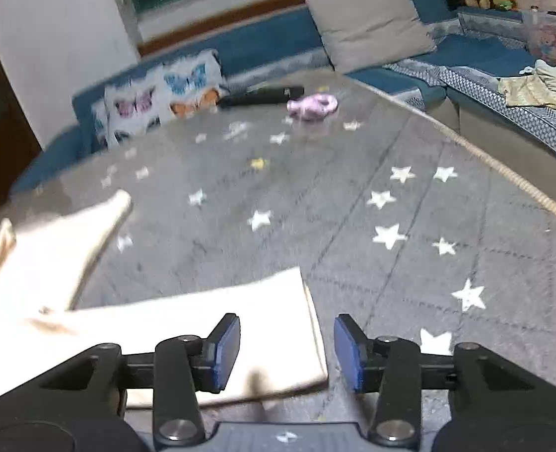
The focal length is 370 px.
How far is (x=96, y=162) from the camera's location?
604 millimetres

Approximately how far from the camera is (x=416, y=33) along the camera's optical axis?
5.451ft

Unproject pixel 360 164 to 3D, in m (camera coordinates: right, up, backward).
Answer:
(0.076, 0.057, -0.331)

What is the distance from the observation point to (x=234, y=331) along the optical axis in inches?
4.50

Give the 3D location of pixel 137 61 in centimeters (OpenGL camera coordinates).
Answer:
(-77.9, 91.0, -180.2)

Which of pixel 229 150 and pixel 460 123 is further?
pixel 460 123

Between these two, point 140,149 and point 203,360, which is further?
point 140,149

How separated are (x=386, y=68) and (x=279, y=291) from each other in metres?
1.69

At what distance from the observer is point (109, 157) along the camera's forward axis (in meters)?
0.60

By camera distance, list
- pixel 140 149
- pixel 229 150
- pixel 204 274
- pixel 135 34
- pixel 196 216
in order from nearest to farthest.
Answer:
pixel 204 274
pixel 196 216
pixel 229 150
pixel 140 149
pixel 135 34

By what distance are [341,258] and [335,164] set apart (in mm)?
129

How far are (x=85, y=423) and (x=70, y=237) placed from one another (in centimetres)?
38.5

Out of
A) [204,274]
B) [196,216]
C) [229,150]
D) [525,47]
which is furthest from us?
[525,47]

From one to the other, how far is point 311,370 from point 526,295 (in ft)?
0.42

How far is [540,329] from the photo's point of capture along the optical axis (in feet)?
0.50

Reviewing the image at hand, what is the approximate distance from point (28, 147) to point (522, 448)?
98.55 inches

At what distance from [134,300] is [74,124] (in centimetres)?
201.0

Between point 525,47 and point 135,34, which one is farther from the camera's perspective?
point 135,34

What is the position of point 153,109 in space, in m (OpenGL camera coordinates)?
(-0.542, 0.505, -1.486)

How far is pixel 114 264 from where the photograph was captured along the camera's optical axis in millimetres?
316

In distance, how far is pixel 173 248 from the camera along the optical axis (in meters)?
0.31

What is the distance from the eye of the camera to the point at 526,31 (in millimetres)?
1221

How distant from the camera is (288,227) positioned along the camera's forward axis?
0.940ft
